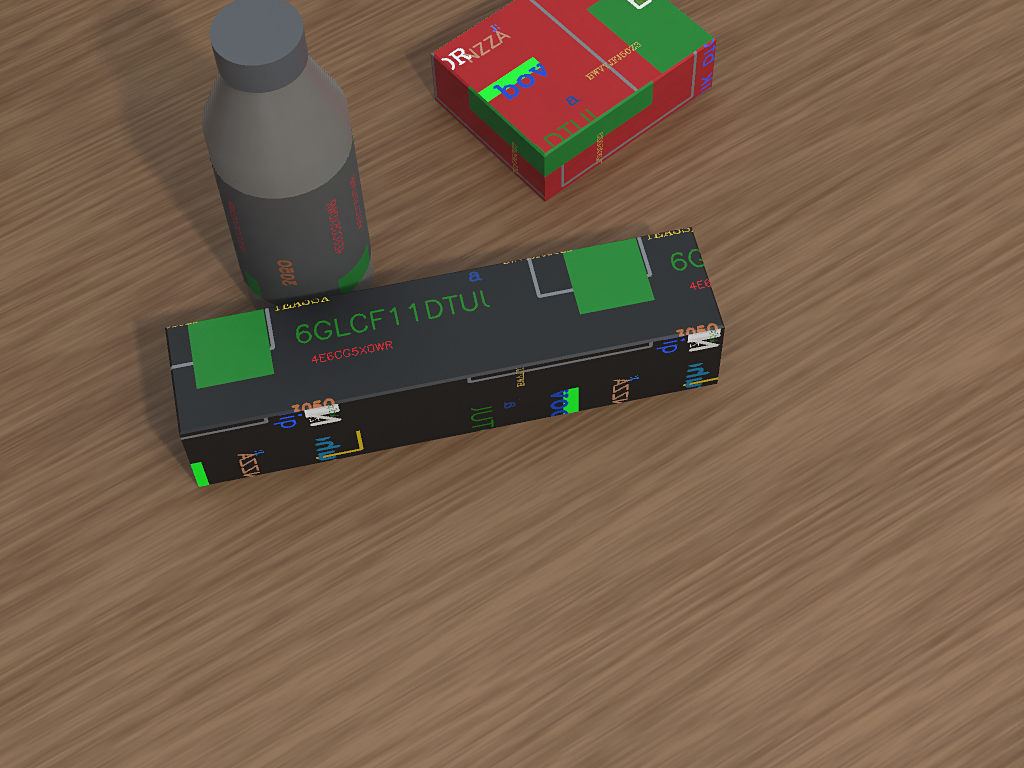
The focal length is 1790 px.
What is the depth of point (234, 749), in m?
0.591
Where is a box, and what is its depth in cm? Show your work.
Location: (444, 356)
Endpoints: (176, 408), (715, 301)
Span in the image = √((715 − 176)² + (408 − 301)²) = 550 px
Real span ≈ 19.2 cm
Depth = focal length × real span / span in the image = 1790 × 19.2 / 550 = 62.5 cm
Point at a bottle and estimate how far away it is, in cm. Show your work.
Location: (284, 159)
Endpoints: (211, 161), (352, 135)
Span in the image = √((352 − 211)² + (161 − 135)²) = 143 px
Real span ≈ 4.8 cm
Depth = focal length × real span / span in the image = 1790 × 4.8 / 143 = 60.1 cm
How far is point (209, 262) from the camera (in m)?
0.694
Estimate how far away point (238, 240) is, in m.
0.642
